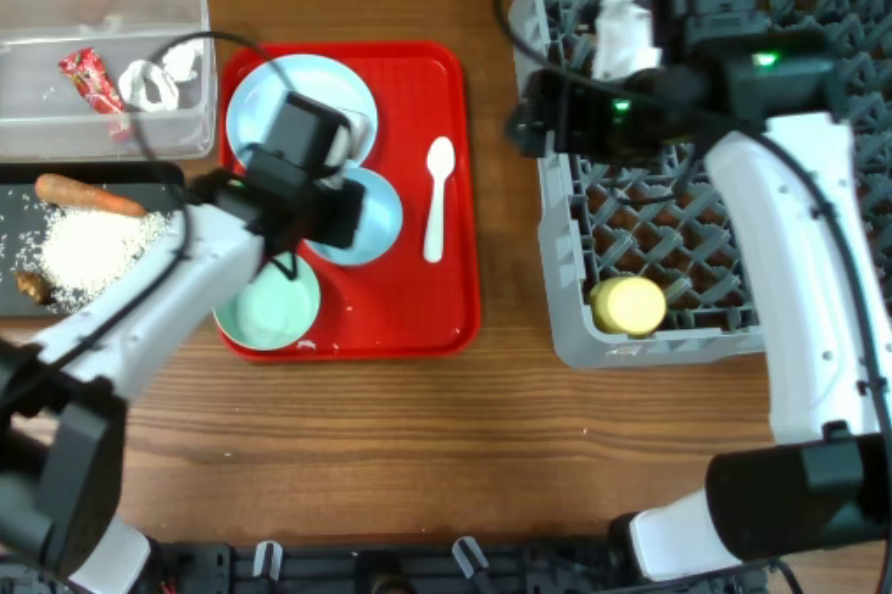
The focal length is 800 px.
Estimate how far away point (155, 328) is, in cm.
48.4
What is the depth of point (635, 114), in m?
0.583
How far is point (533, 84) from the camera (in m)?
0.629
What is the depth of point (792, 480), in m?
0.406
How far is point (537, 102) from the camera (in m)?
0.629
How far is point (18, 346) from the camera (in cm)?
44.5
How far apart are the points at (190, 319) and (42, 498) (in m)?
0.143
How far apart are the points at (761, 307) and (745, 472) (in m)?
0.094
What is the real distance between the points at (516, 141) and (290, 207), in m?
0.206
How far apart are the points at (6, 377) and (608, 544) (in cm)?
53.1
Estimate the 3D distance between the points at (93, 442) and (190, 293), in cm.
12.3
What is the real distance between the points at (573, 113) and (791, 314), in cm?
24.6
